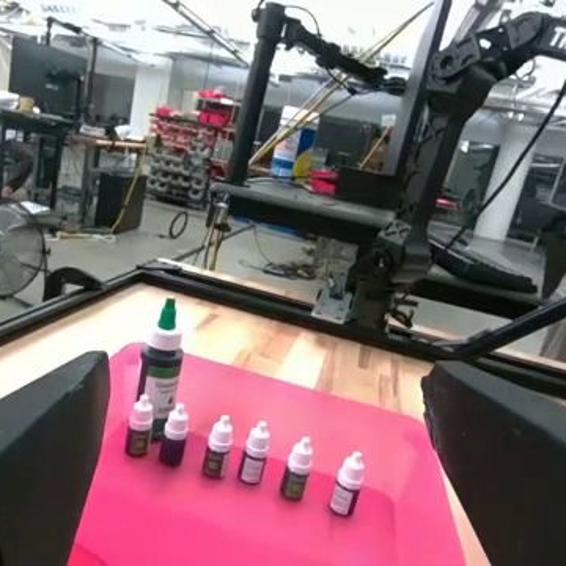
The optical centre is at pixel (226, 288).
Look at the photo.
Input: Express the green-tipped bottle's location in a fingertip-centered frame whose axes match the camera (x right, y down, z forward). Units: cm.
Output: (-6.4, 3.4, 31.2)
